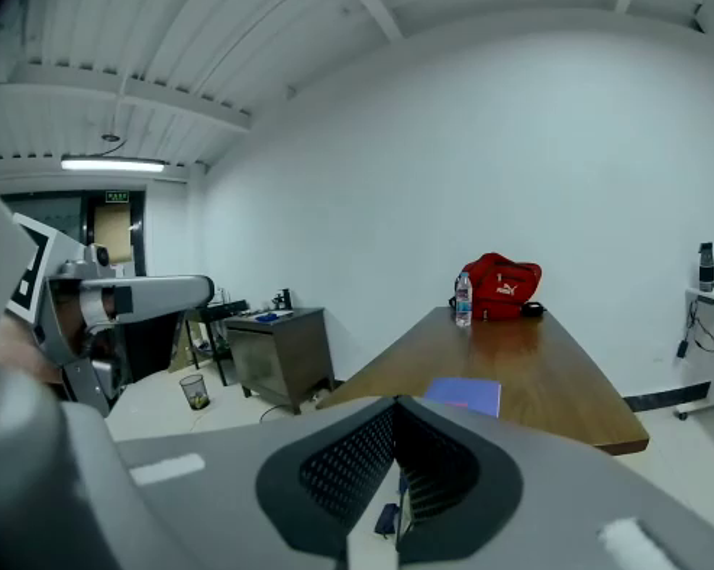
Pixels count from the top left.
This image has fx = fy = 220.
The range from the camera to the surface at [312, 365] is 1580 millimetres.
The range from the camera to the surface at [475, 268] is 917 millimetres.
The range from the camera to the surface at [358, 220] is 1428 millimetres.
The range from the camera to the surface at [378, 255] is 1375 millimetres.
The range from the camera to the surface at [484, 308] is 805 millimetres.
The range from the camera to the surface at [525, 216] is 872 millimetres.
